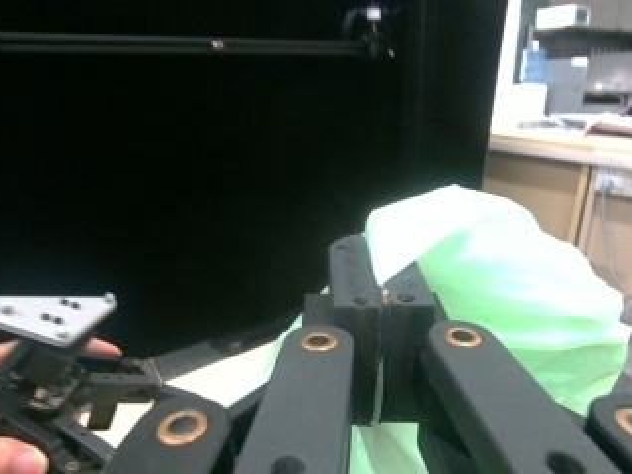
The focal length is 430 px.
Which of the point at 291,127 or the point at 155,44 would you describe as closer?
the point at 155,44

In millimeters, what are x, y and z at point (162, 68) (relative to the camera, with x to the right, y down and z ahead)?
(-381, -422, 1077)

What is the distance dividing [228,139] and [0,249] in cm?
61.3

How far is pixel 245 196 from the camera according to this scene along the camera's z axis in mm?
1290

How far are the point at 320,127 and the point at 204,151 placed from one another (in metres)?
0.375

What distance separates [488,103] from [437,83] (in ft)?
0.543

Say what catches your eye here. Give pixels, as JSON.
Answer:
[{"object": "green plastic bag", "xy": [500, 287]}]

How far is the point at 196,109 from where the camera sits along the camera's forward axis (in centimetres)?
114.8

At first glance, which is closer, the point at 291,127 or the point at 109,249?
the point at 109,249

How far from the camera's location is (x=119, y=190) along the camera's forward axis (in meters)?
1.111

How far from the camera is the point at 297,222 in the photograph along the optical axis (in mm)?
1401

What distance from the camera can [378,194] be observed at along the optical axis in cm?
154.0

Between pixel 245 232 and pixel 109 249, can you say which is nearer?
pixel 109 249

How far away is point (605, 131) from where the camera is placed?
1.547 meters

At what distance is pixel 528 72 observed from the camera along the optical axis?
4463 millimetres

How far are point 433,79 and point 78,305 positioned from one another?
1.258 metres

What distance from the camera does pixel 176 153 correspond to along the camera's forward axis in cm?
115.6

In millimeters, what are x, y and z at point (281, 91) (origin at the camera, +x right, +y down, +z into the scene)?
(-100, -422, 1251)
